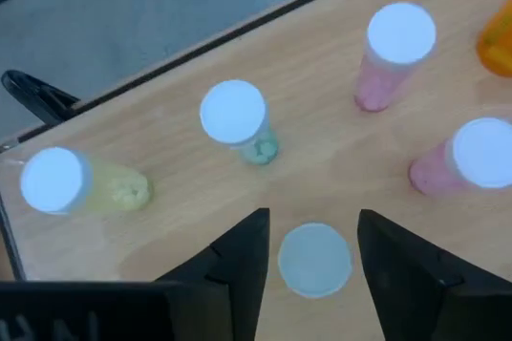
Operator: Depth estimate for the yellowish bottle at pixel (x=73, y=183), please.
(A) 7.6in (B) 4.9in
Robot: B
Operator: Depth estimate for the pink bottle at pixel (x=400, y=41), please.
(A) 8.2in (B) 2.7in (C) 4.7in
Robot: C
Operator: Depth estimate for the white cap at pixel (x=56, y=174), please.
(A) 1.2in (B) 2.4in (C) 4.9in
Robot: C
